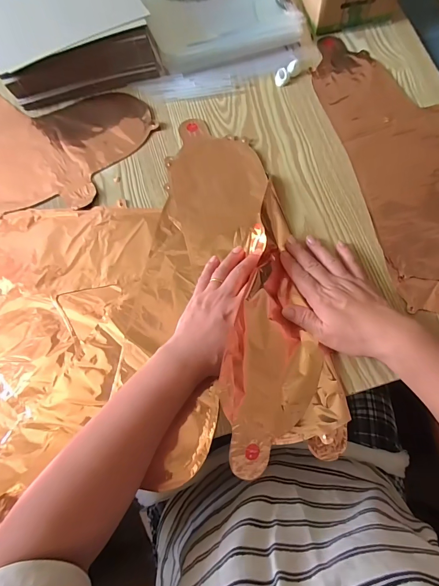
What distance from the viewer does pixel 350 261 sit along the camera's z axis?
37.7cm

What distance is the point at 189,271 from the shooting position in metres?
0.411

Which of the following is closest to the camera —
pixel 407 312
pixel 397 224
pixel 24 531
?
pixel 24 531

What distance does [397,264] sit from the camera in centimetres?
38.7

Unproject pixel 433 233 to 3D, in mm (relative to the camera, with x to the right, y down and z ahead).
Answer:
(272, -75, 392)

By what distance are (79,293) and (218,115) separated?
310 millimetres

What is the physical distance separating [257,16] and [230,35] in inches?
2.05

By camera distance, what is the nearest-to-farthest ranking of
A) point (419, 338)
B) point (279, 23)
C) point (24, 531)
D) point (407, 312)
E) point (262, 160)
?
1. point (24, 531)
2. point (419, 338)
3. point (407, 312)
4. point (262, 160)
5. point (279, 23)

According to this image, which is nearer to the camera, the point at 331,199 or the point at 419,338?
the point at 419,338

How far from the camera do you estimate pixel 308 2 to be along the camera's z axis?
0.515 meters

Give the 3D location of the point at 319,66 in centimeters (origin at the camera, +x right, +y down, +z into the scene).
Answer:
(15.4, -33.9, 50.1)

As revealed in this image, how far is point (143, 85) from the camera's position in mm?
517

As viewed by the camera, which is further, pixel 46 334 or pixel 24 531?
pixel 46 334

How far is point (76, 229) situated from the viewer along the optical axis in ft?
1.455

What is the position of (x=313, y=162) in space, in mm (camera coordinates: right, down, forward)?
(131, -177, 447)

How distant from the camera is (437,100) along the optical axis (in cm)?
46.4

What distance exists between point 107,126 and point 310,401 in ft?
1.512

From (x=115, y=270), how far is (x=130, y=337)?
85mm

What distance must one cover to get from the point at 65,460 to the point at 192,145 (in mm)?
402

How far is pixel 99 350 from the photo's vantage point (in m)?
0.392

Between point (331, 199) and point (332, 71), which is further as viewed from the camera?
point (332, 71)

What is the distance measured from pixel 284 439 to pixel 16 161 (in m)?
0.498

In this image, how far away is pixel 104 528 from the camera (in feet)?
0.935
